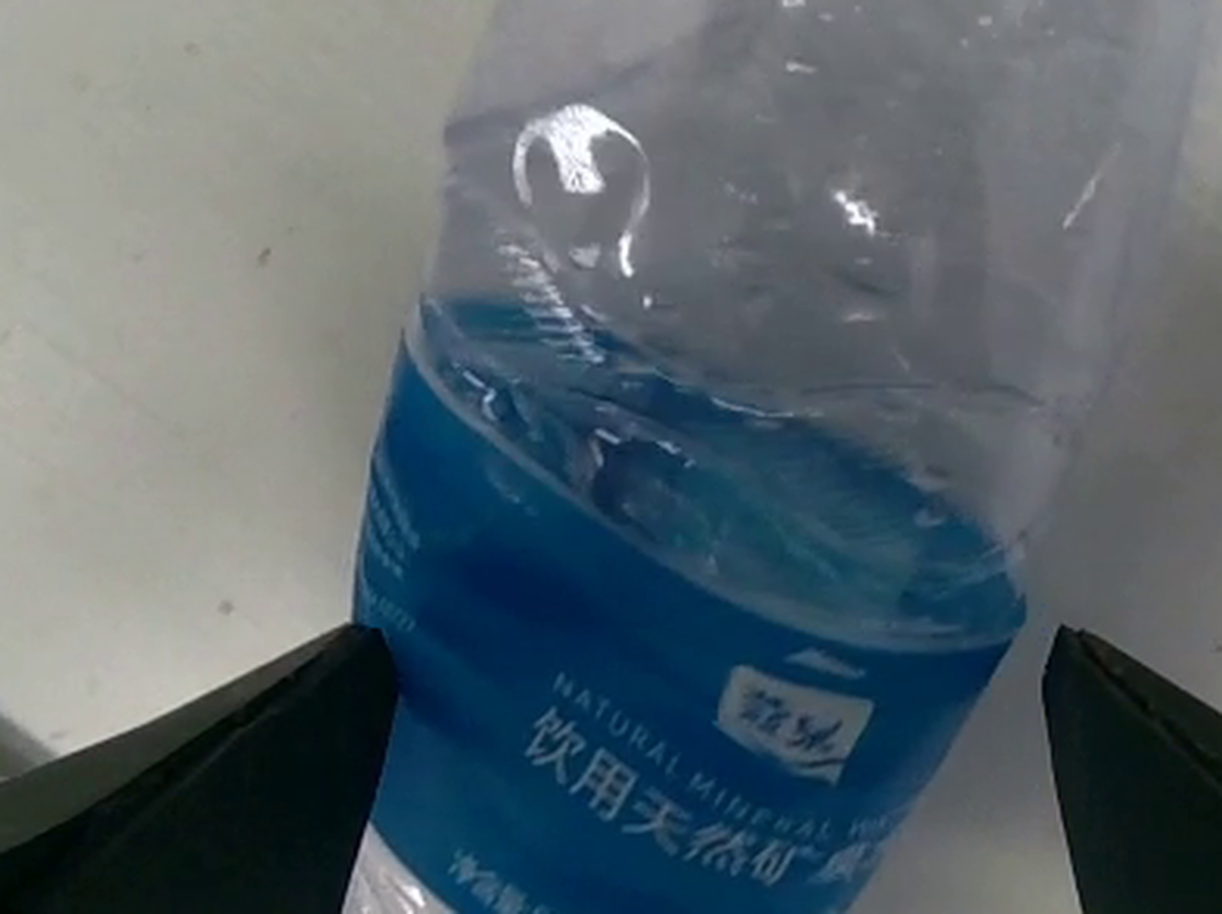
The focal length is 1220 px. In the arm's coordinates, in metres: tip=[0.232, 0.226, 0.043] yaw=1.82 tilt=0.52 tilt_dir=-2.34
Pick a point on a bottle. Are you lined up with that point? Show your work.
Bottle: pixel (813, 138)
Spot straight below the gripper: (717, 657)
Offset right in the image ≈ 0.003 m
Offset up in the image ≈ 0.058 m
Image right, in the arm's axes = (cos(yaw), sin(yaw)) = (cos(1.82), sin(1.82)) = (-0.247, 0.969)
Image up, in the arm's axes = (-sin(yaw), cos(yaw)) = (-0.969, -0.247)
Move = offset right × image right + offset up × image up = 0.003 × (-0.247, 0.969) + 0.058 × (-0.969, -0.247) = (-0.057, -0.011) m
Target = tip + move = (0.232, 0.226) + (-0.057, -0.011) = (0.175, 0.215) m
Length of the move = √((-0.057)² + (-0.011)²) = 0.058 m
Lined up (within 0.02 m)? 0.058 ≥ 0.02, so no
